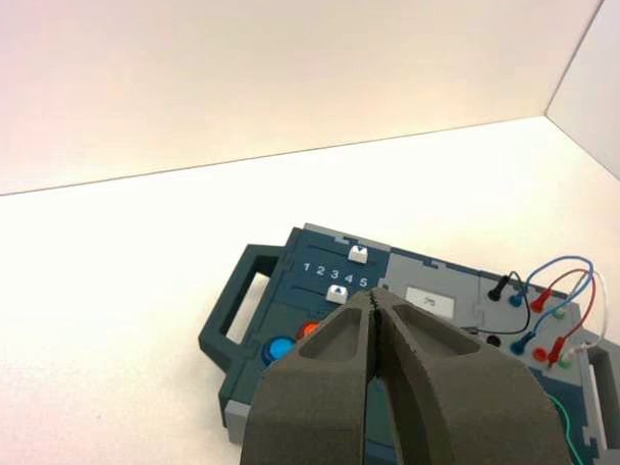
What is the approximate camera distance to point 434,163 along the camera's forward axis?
27.25 inches

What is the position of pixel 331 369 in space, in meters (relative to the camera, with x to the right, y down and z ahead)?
(0.004, 0.026, 0.084)

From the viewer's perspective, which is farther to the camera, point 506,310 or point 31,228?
point 31,228

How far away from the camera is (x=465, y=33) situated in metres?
0.63

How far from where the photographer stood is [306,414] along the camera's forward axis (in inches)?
2.81

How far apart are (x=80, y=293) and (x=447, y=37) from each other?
0.58m

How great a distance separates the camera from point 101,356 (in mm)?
454

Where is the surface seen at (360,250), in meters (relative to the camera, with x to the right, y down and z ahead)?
(0.055, 0.019, 0.472)

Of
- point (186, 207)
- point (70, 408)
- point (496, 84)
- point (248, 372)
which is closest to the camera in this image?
point (248, 372)

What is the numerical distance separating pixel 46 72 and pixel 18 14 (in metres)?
0.06

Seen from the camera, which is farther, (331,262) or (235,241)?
(235,241)

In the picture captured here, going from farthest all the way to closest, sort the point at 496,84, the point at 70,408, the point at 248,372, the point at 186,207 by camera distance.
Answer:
the point at 496,84 > the point at 186,207 > the point at 70,408 > the point at 248,372

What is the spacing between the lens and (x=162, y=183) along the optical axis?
61.4cm

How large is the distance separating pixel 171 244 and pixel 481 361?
1.666 ft

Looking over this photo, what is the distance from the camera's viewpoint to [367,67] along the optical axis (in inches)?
24.14

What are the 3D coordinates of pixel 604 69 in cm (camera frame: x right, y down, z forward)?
(49.2, -27.3, 69.8)

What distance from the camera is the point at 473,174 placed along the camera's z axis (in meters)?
0.68

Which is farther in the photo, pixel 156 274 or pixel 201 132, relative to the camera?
pixel 201 132

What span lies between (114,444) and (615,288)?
0.61 meters

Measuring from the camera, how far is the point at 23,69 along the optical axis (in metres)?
0.48

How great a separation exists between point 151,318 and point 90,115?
0.825 ft

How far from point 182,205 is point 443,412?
55.9cm

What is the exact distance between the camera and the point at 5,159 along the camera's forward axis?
540 mm
